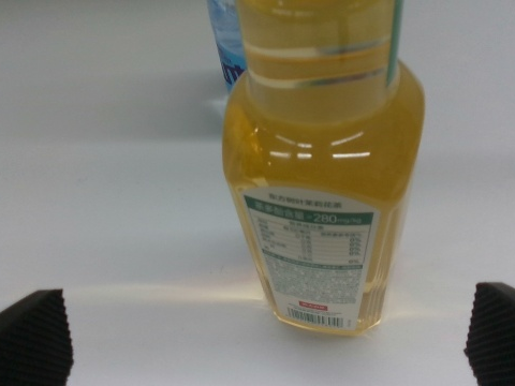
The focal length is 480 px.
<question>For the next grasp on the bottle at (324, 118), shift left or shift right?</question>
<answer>Compared with the jaws, the bottle at (324, 118) is off to the right.</answer>
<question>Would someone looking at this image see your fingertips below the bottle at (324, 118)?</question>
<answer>Yes.</answer>
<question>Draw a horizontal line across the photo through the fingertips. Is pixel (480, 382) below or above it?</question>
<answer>In the photo, pixel (480, 382) is below the fingertips.</answer>
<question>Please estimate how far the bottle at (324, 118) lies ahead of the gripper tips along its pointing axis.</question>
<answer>For the fingertips to be even with the bottle at (324, 118), the arm must advance 3.4 centimeters.</answer>
